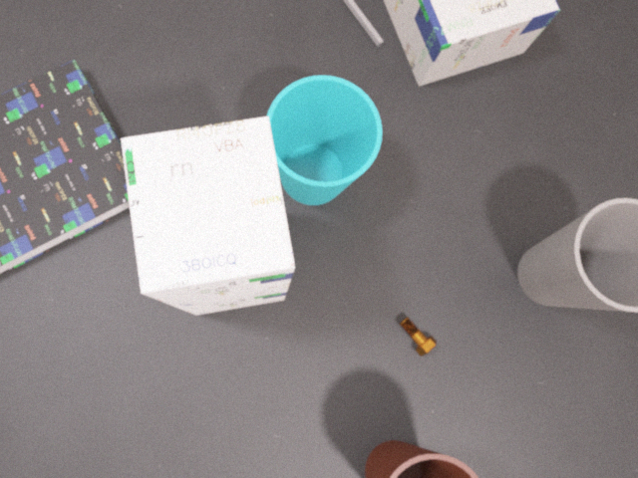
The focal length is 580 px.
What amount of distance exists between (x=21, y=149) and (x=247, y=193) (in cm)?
27.2

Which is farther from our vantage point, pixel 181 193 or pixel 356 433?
pixel 356 433

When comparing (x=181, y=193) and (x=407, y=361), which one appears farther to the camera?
(x=407, y=361)

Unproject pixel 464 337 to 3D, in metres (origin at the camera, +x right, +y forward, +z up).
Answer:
(0.116, 0.473, -0.079)

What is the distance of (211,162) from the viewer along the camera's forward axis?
27.2 cm

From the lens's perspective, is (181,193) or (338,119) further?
(338,119)

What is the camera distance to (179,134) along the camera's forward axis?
0.897 ft

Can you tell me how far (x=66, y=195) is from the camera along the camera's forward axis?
0.445 meters

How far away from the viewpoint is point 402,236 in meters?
0.483

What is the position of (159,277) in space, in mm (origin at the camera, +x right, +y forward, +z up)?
(-73, 261, -17)

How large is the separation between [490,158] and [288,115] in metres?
0.189

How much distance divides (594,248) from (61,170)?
41.9cm

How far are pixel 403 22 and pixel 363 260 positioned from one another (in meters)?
0.204

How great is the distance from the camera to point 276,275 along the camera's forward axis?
11.24 inches

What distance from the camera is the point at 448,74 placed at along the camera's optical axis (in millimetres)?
505

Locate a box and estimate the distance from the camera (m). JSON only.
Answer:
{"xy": [208, 216], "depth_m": 0.268}

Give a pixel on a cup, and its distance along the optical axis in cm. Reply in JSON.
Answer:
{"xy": [611, 258], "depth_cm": 44.5}

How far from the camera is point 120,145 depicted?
456 millimetres

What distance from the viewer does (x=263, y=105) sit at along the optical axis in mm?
494
